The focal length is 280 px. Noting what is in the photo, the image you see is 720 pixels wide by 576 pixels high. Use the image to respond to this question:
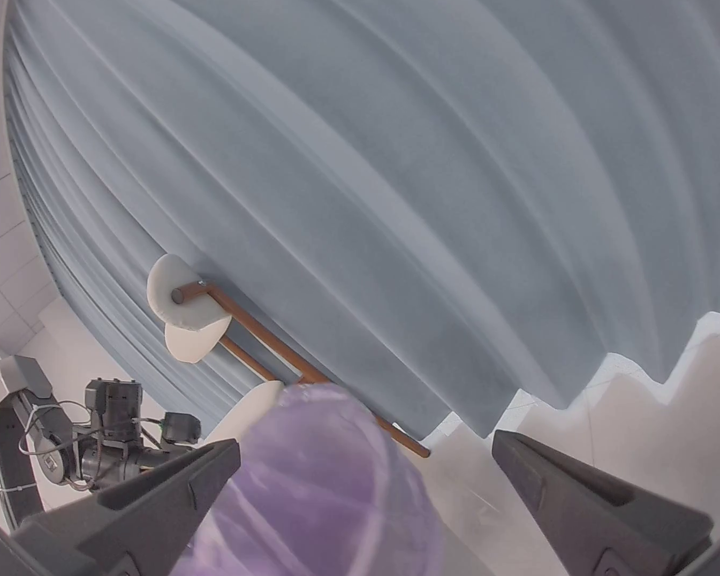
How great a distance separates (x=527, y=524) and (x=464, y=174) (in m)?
0.59

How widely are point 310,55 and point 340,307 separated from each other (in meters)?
0.47

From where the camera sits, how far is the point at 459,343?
1.673 ft

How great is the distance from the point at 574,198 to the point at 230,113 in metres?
0.54

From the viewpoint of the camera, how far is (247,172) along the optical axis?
0.43 meters

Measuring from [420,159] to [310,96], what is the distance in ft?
0.52

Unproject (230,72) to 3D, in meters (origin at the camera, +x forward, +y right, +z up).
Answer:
(0.348, -0.201, 0.337)

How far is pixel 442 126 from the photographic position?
1.093ft

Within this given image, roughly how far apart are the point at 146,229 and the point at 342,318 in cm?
62.3

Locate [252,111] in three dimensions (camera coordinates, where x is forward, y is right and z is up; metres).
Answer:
(0.427, -0.189, 0.312)

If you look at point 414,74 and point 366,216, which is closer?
point 414,74

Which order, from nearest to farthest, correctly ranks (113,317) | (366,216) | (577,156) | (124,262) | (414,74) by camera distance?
(577,156), (414,74), (366,216), (124,262), (113,317)

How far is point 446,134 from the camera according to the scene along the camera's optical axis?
1.100 feet

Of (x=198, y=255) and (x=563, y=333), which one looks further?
(x=198, y=255)

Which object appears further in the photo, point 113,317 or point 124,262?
point 113,317

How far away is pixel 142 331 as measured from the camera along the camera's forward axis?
112.5 centimetres

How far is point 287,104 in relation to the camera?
1.071ft

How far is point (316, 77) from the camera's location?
303 millimetres

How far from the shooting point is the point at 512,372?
509 millimetres

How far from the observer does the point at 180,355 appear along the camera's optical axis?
748 millimetres

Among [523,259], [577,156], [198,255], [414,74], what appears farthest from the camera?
[198,255]

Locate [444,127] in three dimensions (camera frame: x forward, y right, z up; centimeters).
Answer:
(33.4, 11.1, 21.5)

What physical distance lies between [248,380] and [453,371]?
0.69 m
